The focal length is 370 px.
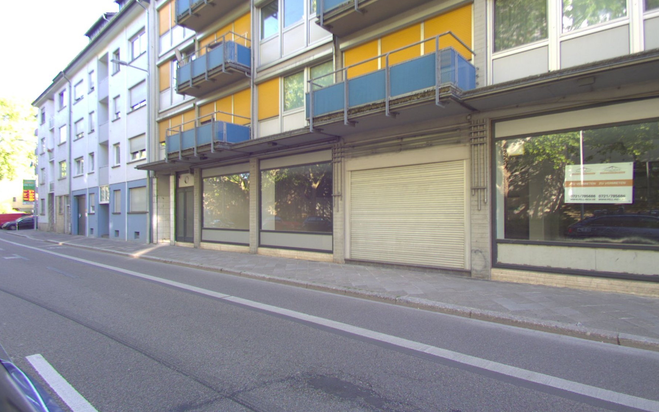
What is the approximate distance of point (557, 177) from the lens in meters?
13.7

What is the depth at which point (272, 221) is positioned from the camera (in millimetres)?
13556

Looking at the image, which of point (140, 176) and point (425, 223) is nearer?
point (425, 223)

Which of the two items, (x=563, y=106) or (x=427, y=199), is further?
(x=427, y=199)

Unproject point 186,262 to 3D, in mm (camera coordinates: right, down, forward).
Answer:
(-4708, 1807, 12023)

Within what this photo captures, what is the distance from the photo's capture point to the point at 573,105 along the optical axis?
6.99m

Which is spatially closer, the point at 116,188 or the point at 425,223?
the point at 425,223

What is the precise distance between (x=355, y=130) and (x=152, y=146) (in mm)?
13131

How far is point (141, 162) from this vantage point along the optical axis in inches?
770

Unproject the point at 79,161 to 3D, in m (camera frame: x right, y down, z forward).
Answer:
(-19.24, -3.30, 28.12)

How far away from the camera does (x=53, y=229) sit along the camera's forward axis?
112 feet

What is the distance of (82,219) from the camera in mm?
27739

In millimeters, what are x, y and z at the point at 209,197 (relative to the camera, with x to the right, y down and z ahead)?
(-5268, -364, 16072)

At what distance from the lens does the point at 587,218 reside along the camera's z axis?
59.8 ft

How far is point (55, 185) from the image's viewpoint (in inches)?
1254

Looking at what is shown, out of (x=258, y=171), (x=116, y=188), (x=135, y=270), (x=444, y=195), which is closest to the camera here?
(x=444, y=195)

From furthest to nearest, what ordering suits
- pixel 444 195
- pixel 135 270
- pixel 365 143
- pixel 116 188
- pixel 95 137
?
pixel 95 137 > pixel 116 188 > pixel 135 270 > pixel 365 143 > pixel 444 195

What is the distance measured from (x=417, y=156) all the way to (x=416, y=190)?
81 cm

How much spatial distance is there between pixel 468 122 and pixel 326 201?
14.2 metres

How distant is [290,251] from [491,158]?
6.73 meters

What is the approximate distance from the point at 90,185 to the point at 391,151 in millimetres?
24266

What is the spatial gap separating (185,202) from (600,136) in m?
15.1

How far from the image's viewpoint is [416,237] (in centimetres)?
901
